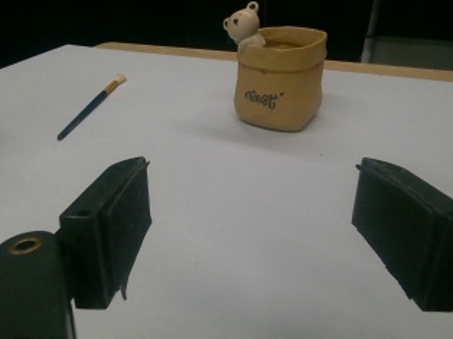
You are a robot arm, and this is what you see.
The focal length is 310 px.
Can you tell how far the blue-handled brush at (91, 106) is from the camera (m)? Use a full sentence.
From where the picture was taken, the blue-handled brush at (91, 106) is about 0.381 metres away.

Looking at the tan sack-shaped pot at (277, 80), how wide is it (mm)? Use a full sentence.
Width-wise, the tan sack-shaped pot at (277, 80) comes in at 74 millimetres.

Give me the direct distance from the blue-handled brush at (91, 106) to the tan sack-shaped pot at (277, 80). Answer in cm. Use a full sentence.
Between the blue-handled brush at (91, 106) and the tan sack-shaped pot at (277, 80), the distance is 23.9 centimetres.

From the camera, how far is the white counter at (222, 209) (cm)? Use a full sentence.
The white counter at (222, 209) lies at roughly 22.0 centimetres from the camera.

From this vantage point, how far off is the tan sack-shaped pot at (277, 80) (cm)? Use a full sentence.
The estimated depth of the tan sack-shaped pot at (277, 80) from the camera is 26.2 centimetres.

